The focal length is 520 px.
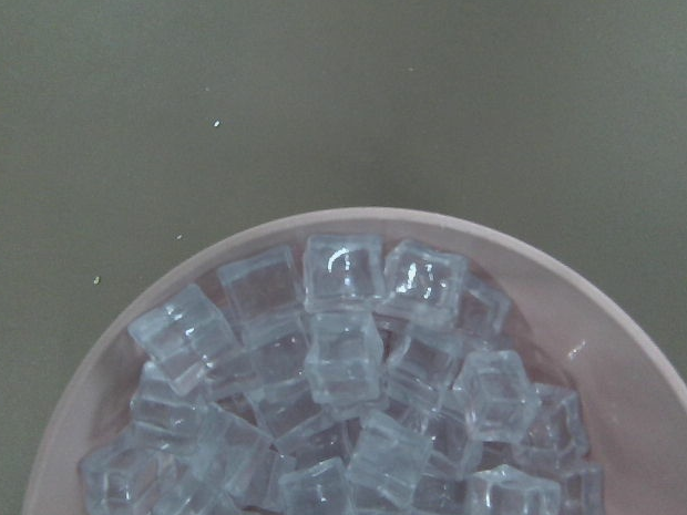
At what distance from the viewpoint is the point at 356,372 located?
0.552ft

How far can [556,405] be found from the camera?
0.174 meters

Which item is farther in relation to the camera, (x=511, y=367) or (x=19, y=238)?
(x=19, y=238)

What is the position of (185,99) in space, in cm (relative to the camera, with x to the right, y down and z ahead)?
(-8.2, -8.2, 26.9)

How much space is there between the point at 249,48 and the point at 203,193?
8.1 centimetres

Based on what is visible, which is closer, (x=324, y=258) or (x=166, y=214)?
(x=324, y=258)

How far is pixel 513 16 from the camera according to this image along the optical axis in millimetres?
264

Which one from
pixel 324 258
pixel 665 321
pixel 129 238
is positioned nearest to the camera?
pixel 324 258

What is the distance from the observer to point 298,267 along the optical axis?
6.65 inches

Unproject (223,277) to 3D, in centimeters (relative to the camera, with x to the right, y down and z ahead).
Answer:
(-3.9, 0.7, 16.8)

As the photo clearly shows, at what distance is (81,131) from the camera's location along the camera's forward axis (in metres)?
0.270

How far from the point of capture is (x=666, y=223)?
9.61 inches

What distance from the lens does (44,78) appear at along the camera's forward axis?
0.275 meters

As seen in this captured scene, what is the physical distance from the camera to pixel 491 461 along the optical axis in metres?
0.173

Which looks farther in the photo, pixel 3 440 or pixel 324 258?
pixel 3 440

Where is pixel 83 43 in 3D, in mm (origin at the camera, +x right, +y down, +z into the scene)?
(-140, -115, 277)

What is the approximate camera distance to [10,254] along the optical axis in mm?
263

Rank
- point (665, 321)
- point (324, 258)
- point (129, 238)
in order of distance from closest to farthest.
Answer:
point (324, 258), point (665, 321), point (129, 238)

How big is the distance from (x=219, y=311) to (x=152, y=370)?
3.0cm

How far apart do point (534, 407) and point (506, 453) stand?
0.061ft

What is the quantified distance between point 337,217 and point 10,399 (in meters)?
0.204

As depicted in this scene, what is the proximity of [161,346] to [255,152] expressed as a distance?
12.7cm
